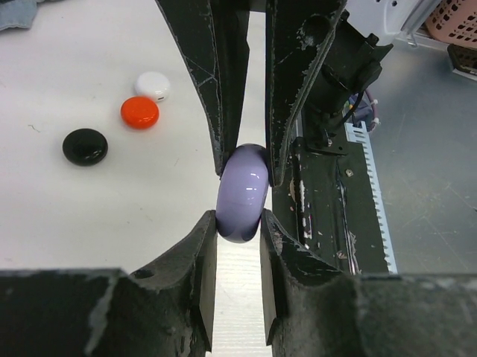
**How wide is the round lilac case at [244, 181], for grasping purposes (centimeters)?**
2.1 centimeters.

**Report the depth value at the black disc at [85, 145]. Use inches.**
13.4 inches.

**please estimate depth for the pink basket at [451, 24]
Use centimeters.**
64.2 centimeters.

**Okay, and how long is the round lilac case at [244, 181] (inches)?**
1.7 inches.

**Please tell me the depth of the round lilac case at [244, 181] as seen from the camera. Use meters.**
0.122 meters.

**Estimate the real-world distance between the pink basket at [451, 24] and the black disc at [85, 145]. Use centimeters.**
78.0 centimeters.

